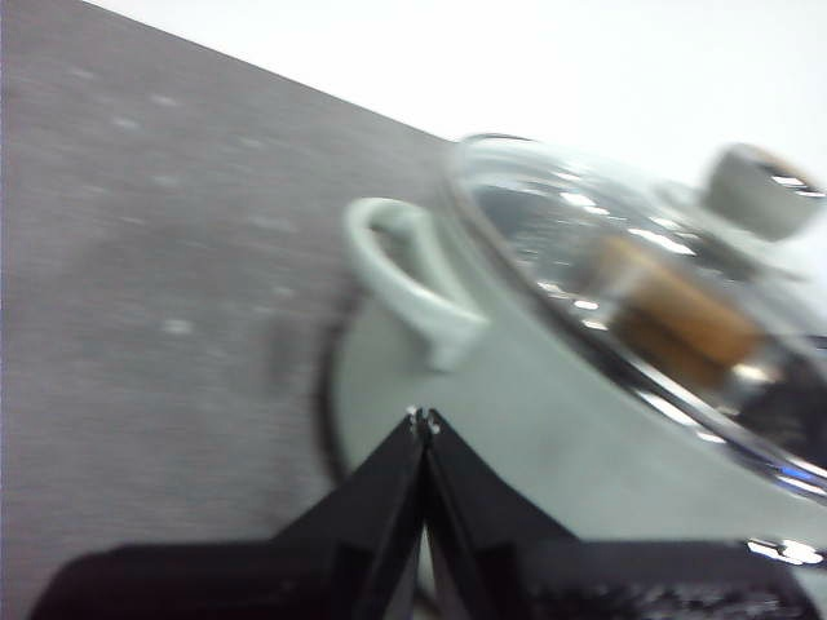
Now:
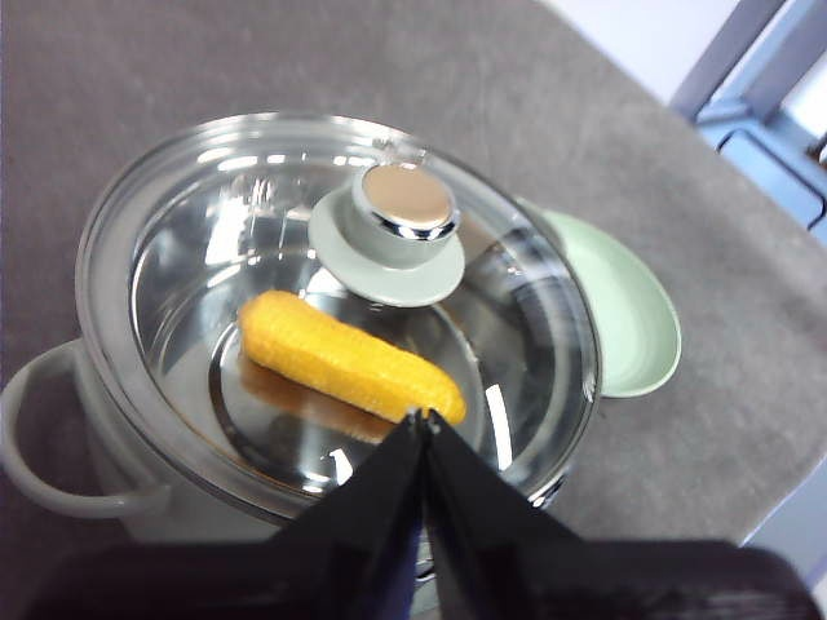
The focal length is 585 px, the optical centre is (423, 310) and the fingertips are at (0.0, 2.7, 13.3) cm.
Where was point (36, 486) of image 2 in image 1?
[384, 262]
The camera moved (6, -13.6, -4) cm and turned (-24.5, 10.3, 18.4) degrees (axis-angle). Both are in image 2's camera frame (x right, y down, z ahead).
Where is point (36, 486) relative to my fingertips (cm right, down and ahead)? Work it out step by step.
Same point in image 1: (384, 262)
Lens distortion: small
Corrected for the turn = (384, 262) rotated by (24.5, -10.3, -18.4) degrees = (203, 18)
Shift in y = 18 − 486 = -468 px
Pixels from centre = 18 − 310 = -292 px
Depth = (focal length × move down − pixels from centre × move ahead) / shift = (585 × (-13.6) − (-292) × (-4)) / (-468) = (-7956 − 1168) / (-468) = -9124 / (-468) = 19.5 cm
Right of the camera = (x − centre x) × depth / focal length = (36 − 423) × 19.5 / 585 = -12.9 cm
Down from the camera = (y − centre y) × depth / focal length = (486 − 310) × 19.5 / 585 = 5.9 cm
From the fingertips = (right, down, depth) − fingertips = (-12.9, 5.9, 19.5) − (0.0, 2.7, 13.3) = (-12.9, 3.2, 6.2) cm
Between the fingers? no
